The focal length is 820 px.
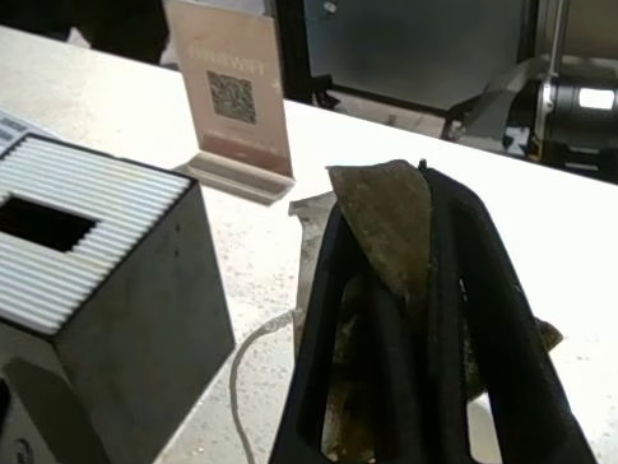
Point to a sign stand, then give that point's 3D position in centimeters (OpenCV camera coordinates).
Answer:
(232, 98), at (-6.4, -11.0, 68.4)

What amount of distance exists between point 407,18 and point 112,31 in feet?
2.435

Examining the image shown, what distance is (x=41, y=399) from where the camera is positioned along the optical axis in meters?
0.468

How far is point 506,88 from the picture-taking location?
1819 mm

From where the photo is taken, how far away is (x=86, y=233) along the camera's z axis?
46.2cm

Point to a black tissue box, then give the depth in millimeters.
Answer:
(55,306), 424 millimeters

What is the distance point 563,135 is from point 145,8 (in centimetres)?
78.5

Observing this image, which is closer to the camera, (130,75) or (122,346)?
(122,346)

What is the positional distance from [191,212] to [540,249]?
0.929 ft

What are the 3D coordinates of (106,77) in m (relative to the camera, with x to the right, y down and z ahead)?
(-0.218, -0.165, 0.887)

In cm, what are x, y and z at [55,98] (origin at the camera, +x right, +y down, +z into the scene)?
(-26.5, -13.8, 86.3)

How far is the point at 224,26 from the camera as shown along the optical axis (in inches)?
24.98

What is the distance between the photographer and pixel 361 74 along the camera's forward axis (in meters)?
2.126

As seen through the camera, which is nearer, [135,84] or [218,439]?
[218,439]

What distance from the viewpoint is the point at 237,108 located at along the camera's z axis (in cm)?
68.8

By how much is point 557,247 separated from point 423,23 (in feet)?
4.558

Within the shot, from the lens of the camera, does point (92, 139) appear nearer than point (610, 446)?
No

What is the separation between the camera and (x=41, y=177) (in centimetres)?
50.6

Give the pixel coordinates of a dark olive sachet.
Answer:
(388, 232)

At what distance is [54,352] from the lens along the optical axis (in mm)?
417
